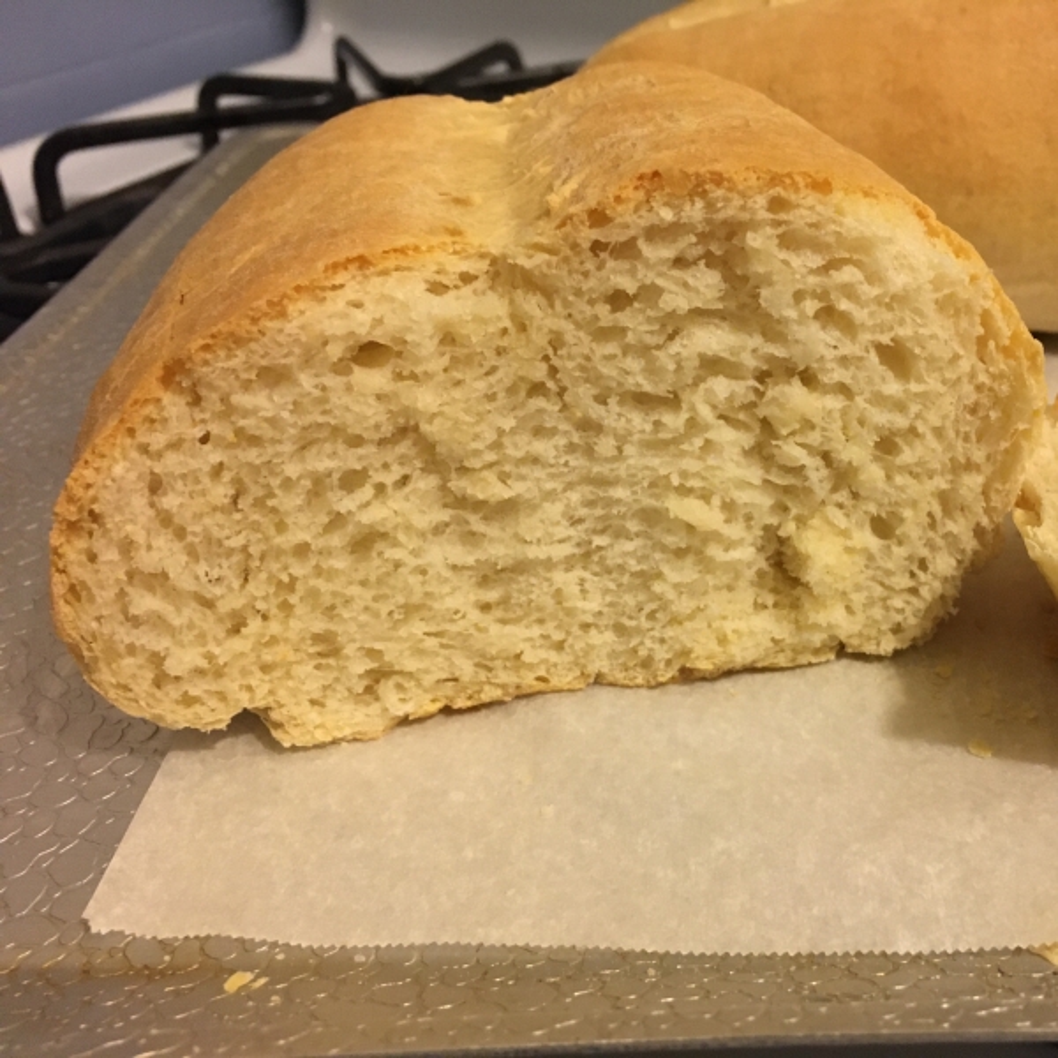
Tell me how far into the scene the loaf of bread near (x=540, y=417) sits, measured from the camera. 8.0 in
